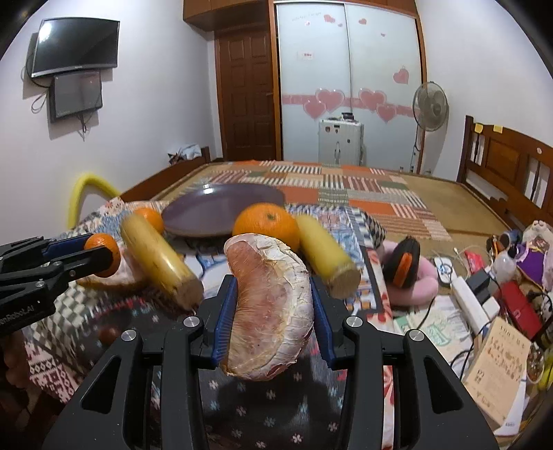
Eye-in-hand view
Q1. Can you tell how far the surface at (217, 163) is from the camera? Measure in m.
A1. Roughly 1.420 m.

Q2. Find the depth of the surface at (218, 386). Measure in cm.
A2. Roughly 11.2 cm.

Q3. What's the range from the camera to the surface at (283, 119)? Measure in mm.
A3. Roughly 1951 mm.

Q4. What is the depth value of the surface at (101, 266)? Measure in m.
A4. Roughly 0.120 m.

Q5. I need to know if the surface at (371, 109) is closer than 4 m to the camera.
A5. Yes.

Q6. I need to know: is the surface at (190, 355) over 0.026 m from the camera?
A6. Yes.

